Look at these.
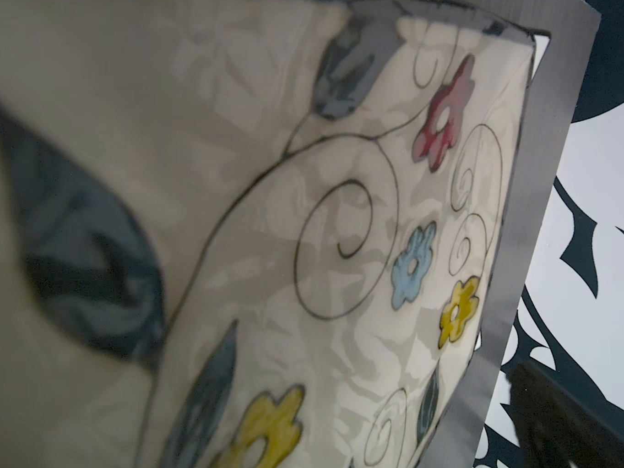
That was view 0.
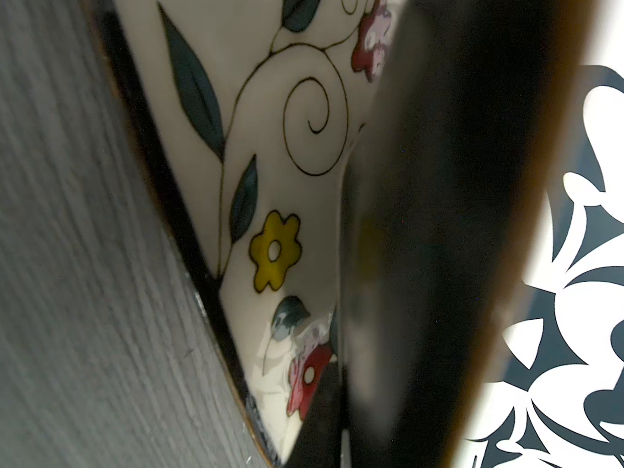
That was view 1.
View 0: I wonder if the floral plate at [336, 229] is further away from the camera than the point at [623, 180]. No.
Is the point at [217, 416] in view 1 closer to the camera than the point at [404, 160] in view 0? No.
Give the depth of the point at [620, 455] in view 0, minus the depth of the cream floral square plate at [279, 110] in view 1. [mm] -65 mm.
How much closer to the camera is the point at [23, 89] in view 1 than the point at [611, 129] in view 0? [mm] 207 mm.
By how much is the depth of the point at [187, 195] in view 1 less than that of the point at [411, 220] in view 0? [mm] 30 mm.
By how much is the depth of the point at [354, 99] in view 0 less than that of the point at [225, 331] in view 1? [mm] 28 mm.
